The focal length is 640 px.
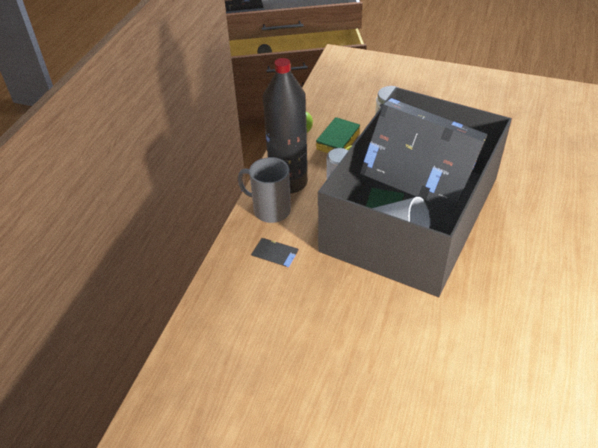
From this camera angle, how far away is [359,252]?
1.259 m

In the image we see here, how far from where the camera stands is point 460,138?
1184 millimetres

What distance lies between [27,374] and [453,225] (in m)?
0.957

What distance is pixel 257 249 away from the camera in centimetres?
133.2

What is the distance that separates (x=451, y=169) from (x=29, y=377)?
98.0 cm

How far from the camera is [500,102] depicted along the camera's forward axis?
5.452 ft

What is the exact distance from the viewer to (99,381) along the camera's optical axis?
1676 millimetres

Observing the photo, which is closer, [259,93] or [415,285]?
[415,285]

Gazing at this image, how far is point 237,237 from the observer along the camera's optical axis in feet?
4.452

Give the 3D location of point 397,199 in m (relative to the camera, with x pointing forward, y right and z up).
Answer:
(1.377, 0.210, 0.052)

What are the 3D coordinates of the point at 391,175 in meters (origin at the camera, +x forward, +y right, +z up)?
(1.258, 0.180, 0.096)

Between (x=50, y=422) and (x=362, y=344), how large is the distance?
2.633 ft

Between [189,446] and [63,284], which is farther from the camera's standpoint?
[63,284]

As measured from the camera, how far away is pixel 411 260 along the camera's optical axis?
120.2cm

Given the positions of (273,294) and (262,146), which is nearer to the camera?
(273,294)

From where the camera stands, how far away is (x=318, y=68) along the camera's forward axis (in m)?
1.796

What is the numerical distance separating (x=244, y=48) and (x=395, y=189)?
132.1 cm
